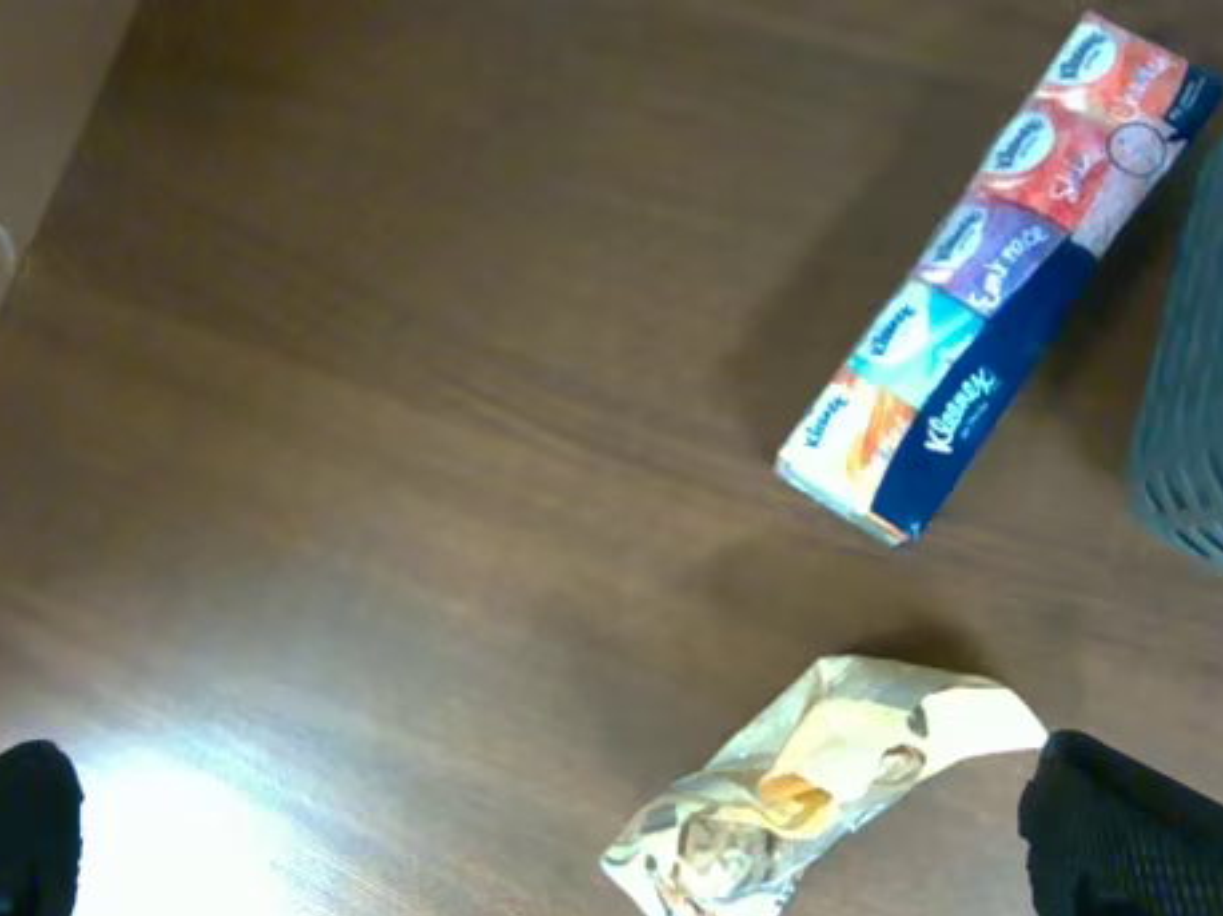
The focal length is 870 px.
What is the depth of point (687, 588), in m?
0.46
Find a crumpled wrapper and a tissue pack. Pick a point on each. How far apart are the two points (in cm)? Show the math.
Crumpled wrapper: at (818, 789), depth ≈ 37.1 cm
Tissue pack: at (992, 279), depth ≈ 39.7 cm
Offset in the image plane ≈ 24.1 cm
Depth offset = 39.7 - 37.1 = 2.6 cm
Straight-line distance = √(offset in the image plane² + depth offset²) = √(24.1² + 2.6²) = 24.2 cm
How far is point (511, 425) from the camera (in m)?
0.49
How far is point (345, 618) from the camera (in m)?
0.48
